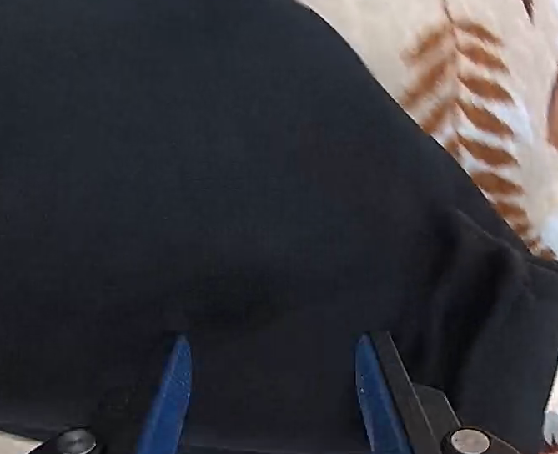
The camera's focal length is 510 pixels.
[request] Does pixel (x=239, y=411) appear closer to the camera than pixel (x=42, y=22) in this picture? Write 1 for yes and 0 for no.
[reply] 0
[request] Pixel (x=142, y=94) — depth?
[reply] Looking through the camera, pixel (x=142, y=94) is about 12.7 centimeters away.
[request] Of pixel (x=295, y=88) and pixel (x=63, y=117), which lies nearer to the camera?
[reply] Weighing pixel (x=295, y=88) against pixel (x=63, y=117) for camera distance, the nearer is pixel (x=63, y=117).
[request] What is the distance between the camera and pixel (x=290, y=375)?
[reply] The distance between the lens and pixel (x=290, y=375) is 15.6 centimeters.
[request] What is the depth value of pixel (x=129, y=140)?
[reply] Pixel (x=129, y=140) appears at a camera distance of 12.6 centimeters.
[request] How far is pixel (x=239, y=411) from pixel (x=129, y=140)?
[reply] The Euclidean distance from pixel (x=239, y=411) to pixel (x=129, y=140) measures 8.5 centimeters.
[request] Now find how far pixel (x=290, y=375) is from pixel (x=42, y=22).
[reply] distance from pixel (x=42, y=22) to pixel (x=290, y=375) is roughly 12.4 centimeters
